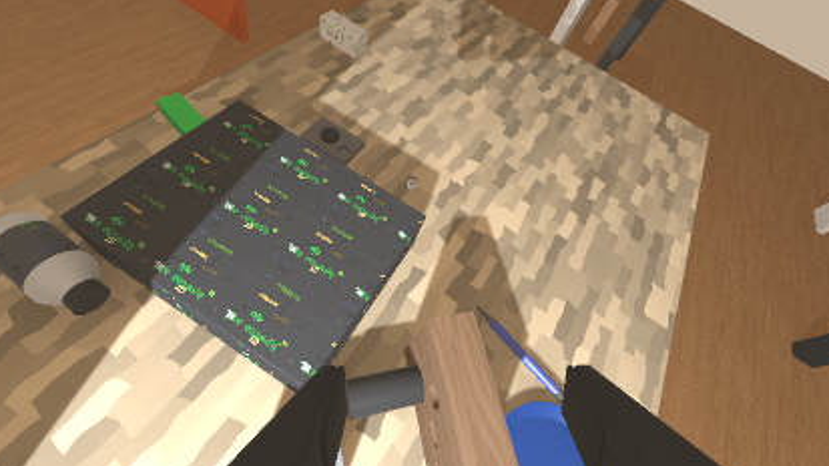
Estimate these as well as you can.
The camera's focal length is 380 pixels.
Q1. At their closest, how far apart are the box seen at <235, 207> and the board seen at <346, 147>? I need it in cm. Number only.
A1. 4

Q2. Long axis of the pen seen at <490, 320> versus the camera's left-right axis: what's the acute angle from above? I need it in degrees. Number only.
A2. 47

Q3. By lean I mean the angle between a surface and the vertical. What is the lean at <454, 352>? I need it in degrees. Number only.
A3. 90

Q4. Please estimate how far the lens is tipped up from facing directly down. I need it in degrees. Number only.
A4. 32

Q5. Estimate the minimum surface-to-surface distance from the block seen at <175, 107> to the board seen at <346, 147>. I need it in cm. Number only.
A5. 11

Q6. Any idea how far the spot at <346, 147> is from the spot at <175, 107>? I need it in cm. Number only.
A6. 21

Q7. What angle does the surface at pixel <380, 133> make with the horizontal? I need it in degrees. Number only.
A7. 0

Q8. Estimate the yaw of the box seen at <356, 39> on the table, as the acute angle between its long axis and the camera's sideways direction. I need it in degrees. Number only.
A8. 34

